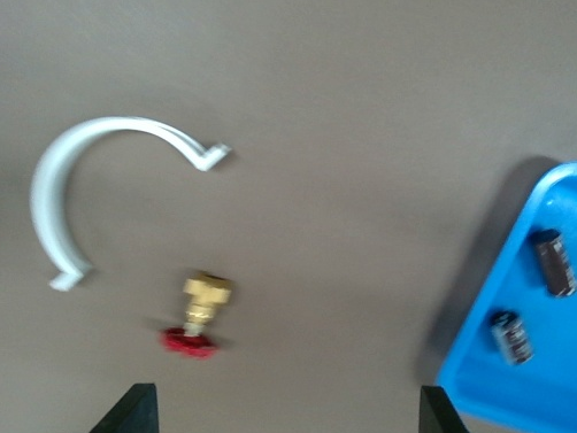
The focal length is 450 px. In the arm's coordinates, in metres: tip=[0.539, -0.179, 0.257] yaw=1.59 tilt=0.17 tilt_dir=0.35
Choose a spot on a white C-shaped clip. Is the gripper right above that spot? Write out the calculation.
White C-shaped clip: at (47, 196)
Spot straight below the gripper: (289, 240)
Error right in the picture: about -0.207 m
Error up in the picture: about 0.049 m
Picture right, in the arm's axes = (cos(yaw), sin(yaw)) = (cos(1.59), sin(1.59)) = (-0.019, 1.000)
Picture up, in the arm's axes = (-sin(yaw), cos(yaw)) = (-1.000, -0.019)
Move = error right * picture right + error up * picture up = -0.207 * (-0.019, 1.000) + 0.049 * (-1.000, -0.019) = (-0.045, -0.208) m
New position = tip + move = (0.539, -0.179) + (-0.045, -0.208) = (0.494, -0.387) m
Length of the move = sqrt((-0.045)^2 + (-0.208)^2) = 0.213 m
Lined up (within 0.02 m)? 0.213 >= 0.02, so no
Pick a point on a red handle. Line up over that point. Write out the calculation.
Red handle: at (200, 311)
Spot straight below the gripper: (289, 240)
Error right in the picture: about -0.083 m
Error up in the picture: about -0.057 m
Picture right, in the arm's axes = (cos(yaw), sin(yaw)) = (cos(1.59), sin(1.59)) = (-0.019, 1.000)
Picture up, in the arm's axes = (-sin(yaw), cos(yaw)) = (-1.000, -0.019)
Move = error right * picture right + error up * picture up = -0.083 * (-0.019, 1.000) + (-0.057) * (-1.000, -0.019) = (0.059, -0.082) m
New position = tip + move = (0.539, -0.179) + (0.059, -0.082) = (0.598, -0.261) m
Length of the move = sqrt(0.059^2 + (-0.082)^2) = 0.101 m
Lined up to begin with (within 0.02 m)? 0.101 >= 0.02, so no
